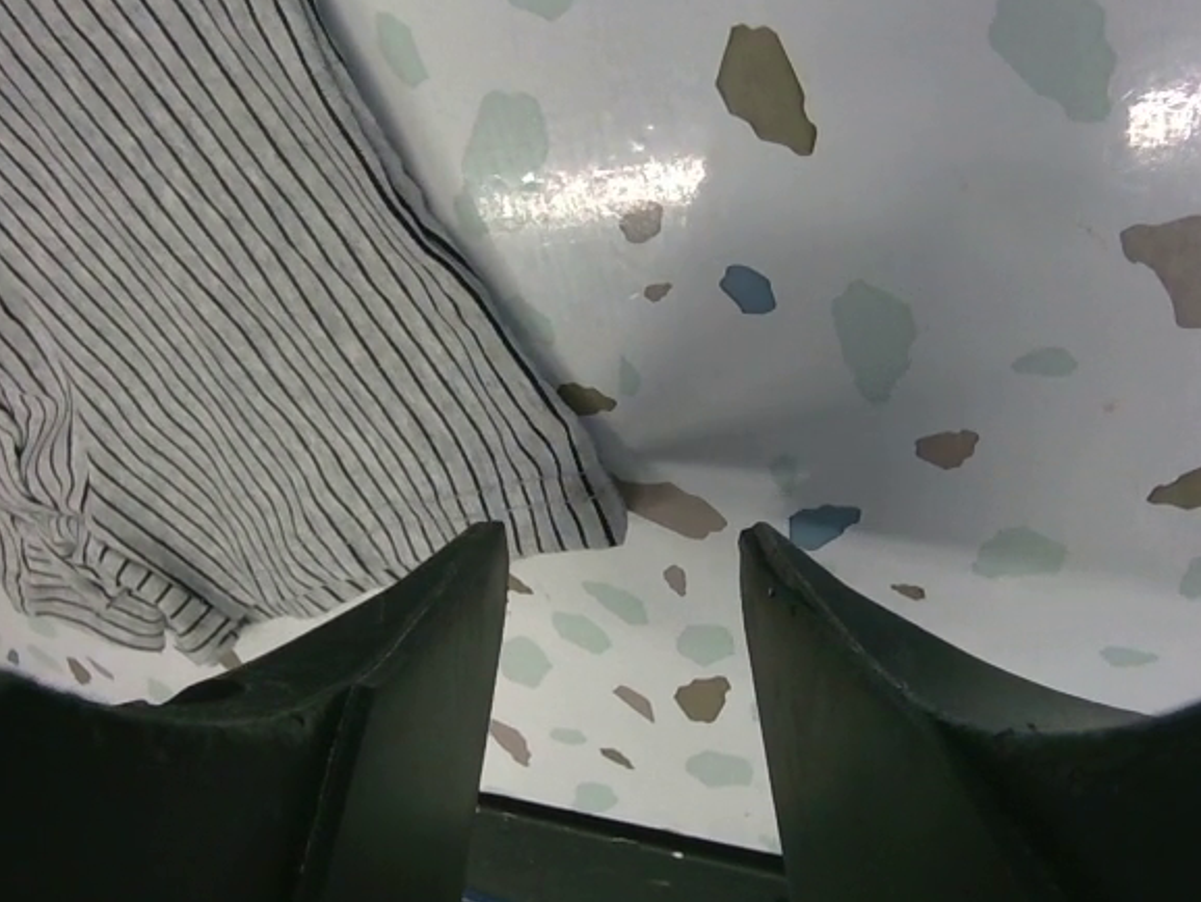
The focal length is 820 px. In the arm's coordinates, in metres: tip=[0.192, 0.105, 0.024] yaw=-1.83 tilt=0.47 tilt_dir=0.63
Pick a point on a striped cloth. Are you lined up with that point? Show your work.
Striped cloth: pixel (239, 391)
Going straight down, the gripper lands at: (656, 479)
Gap right in the image: about -0.106 m
Gap up in the image: about 0.000 m
Image right, in the arm's axes = (cos(yaw), sin(yaw)) = (cos(-1.83), sin(-1.83)) = (-0.256, -0.967)
Image up, in the arm's axes = (-sin(yaw), cos(yaw)) = (0.967, -0.256)
Move = gap right * image right + gap up * image up = -0.106 * (-0.256, -0.967) + 0.000 * (0.967, -0.256) = (0.027, 0.103) m
New position = tip + move = (0.192, 0.105) + (0.027, 0.103) = (0.219, 0.208) m
Length of the move = sqrt(0.027^2 + 0.103^2) = 0.106 m
Lined up (within 0.02 m)? 0.106 >= 0.02, so no
